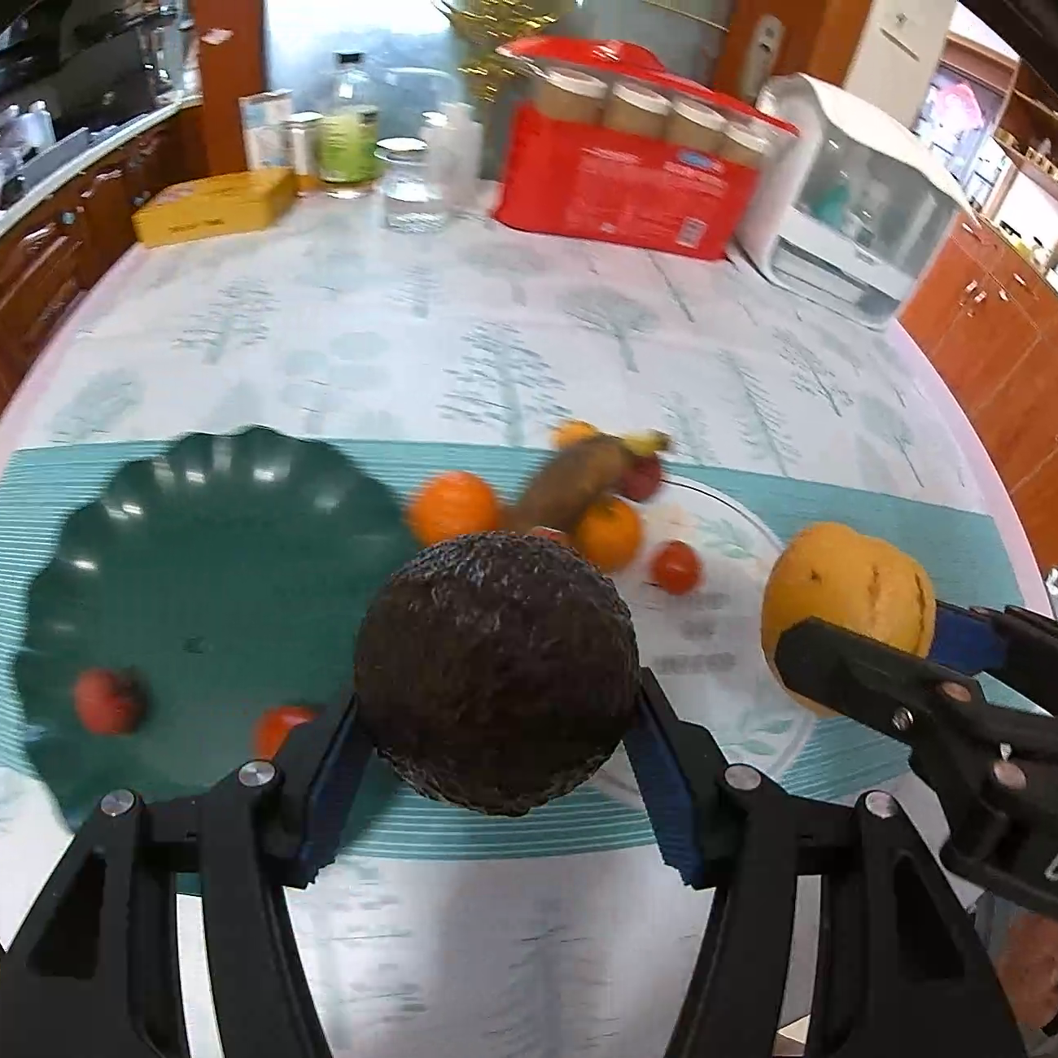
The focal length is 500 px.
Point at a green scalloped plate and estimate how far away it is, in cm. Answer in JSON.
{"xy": [114, 522], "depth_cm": 22.7}
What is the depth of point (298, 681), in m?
0.215
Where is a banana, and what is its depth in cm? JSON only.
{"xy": [570, 489], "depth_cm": 23.5}
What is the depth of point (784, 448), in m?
0.344
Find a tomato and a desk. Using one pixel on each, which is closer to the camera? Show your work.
Tomato: pixel (675, 566), depth ≈ 25.5 cm
Desk: pixel (496, 343), depth ≈ 35.5 cm
Depths: 25.5 < 35.5
Closer: tomato
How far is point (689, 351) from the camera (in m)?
0.386
